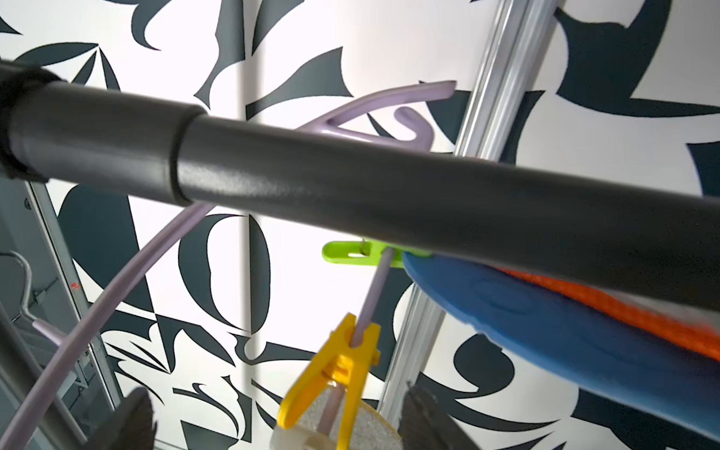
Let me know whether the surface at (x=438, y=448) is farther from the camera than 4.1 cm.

Yes.

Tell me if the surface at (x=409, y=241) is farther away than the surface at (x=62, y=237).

No.

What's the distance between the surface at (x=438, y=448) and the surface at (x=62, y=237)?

61.0 cm.

